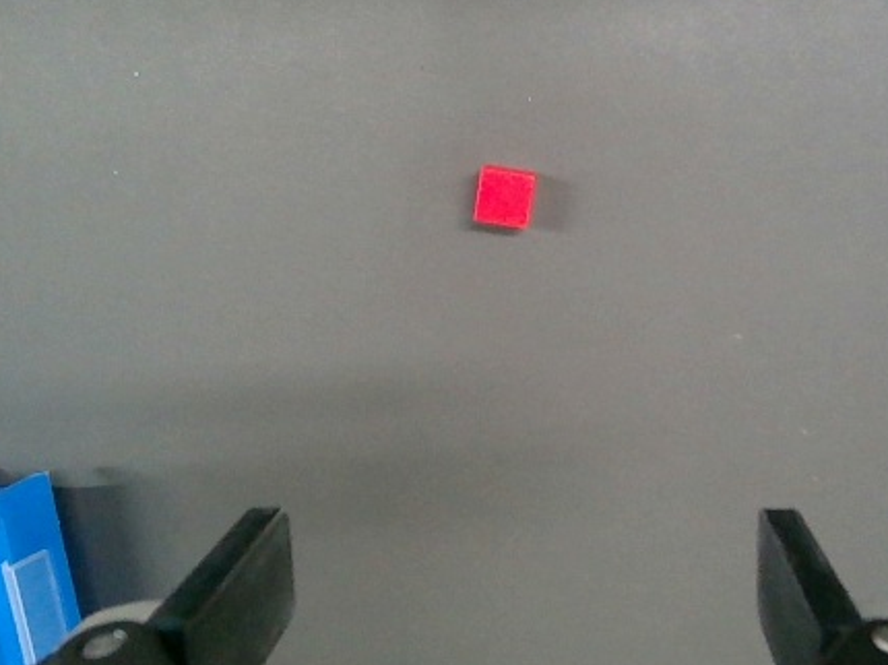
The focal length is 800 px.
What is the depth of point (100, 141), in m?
0.552
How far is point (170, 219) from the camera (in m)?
0.559
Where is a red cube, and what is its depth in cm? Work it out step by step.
Pixel: (506, 191)
Edges: (501, 225), (509, 168)
Size in pixels = sqrt((509 - 501)^2 + (225 - 168)^2) = 58 px
True size ≈ 3.9 cm
Depth = focal length * true size / size in pixels = 800 * 3.9 / 58 = 53.8 cm
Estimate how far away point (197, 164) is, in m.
0.554
